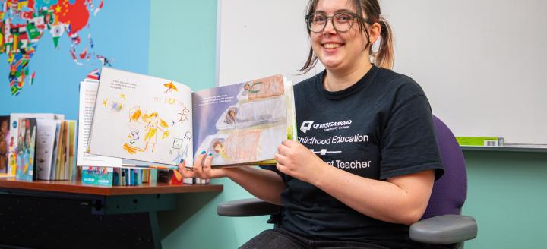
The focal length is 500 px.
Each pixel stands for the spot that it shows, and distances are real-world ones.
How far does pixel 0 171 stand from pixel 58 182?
2.05ft

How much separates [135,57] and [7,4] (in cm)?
100

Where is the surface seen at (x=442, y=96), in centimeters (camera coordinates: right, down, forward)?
(58, -10, 172)

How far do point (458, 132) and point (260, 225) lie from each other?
854 millimetres

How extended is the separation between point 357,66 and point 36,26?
6.75 feet

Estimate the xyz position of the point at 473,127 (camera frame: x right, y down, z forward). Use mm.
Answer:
(665, 11, 1672)

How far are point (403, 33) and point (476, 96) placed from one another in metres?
0.33

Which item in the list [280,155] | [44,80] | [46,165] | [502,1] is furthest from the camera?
[44,80]

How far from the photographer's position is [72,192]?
175 cm

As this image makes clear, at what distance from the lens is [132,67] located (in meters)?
2.33

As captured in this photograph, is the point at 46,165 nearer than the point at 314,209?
No

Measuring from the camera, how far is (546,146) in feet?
5.19

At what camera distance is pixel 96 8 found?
2.48m

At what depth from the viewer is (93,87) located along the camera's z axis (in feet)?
4.20

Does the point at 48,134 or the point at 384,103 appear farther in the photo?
the point at 48,134

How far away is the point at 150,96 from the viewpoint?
1.24m

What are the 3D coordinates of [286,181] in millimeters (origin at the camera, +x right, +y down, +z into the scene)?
(35, 157, 1398)

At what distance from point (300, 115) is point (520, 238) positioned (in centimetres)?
90

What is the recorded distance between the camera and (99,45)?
8.05 ft

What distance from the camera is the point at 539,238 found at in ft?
5.32

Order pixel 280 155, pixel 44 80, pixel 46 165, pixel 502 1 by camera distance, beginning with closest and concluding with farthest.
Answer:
pixel 280 155 → pixel 502 1 → pixel 46 165 → pixel 44 80

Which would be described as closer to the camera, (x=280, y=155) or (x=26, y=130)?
(x=280, y=155)

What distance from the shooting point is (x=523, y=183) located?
1.65 m
